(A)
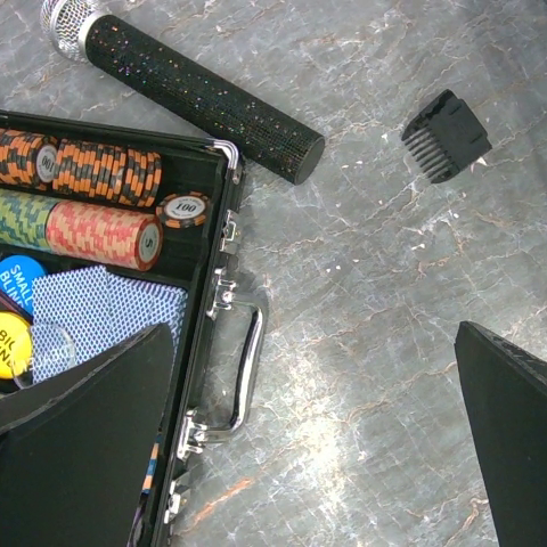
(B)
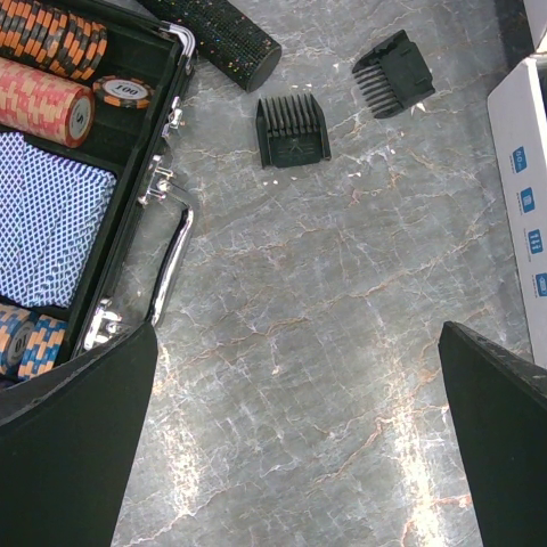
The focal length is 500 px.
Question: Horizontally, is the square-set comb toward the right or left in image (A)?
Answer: right

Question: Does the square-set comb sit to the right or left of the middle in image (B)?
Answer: right

